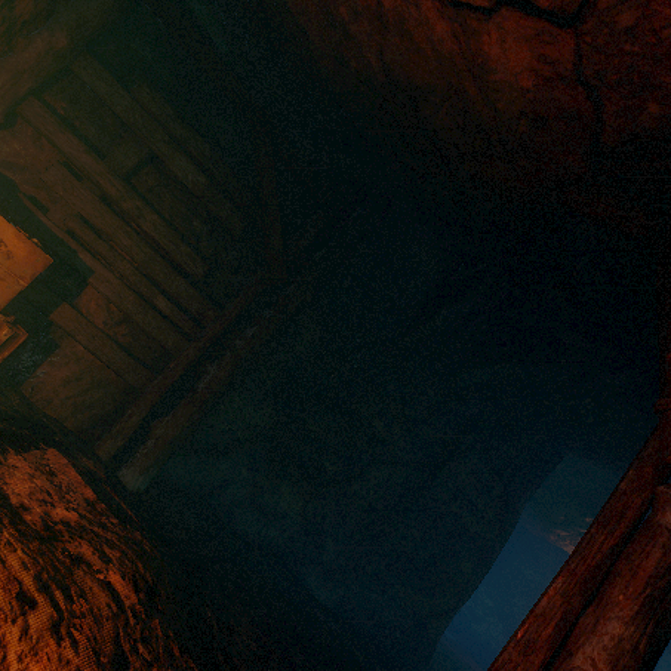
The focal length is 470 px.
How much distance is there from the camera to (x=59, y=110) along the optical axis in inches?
197

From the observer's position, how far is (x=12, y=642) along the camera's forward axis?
1.90m

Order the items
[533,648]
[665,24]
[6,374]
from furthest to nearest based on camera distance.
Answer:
[6,374]
[665,24]
[533,648]

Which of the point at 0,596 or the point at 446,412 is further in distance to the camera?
the point at 446,412

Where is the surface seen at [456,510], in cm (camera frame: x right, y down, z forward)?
(197, 287, 772)

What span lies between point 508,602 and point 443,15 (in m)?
24.1

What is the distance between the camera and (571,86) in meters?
3.34

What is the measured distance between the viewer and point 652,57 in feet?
9.59

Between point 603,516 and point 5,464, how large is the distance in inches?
148

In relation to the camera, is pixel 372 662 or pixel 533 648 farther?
pixel 372 662

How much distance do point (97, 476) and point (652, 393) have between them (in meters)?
5.89

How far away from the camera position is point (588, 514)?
12.0 metres

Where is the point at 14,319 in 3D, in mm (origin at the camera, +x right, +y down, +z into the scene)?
(-2782, -135, 4027)

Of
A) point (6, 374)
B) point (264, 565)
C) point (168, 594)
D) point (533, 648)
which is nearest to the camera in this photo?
point (533, 648)

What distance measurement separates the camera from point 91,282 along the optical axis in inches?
196

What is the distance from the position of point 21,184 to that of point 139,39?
7.10 ft

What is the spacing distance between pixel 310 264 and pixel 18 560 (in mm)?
4197

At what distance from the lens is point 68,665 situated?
80.2 inches

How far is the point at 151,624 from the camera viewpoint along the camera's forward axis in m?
2.78

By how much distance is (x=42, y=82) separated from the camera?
4.58 metres

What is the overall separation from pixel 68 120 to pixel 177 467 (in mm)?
4201

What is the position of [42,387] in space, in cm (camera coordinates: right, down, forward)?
(-301, 54, 477)

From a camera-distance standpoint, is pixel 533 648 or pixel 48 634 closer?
pixel 48 634
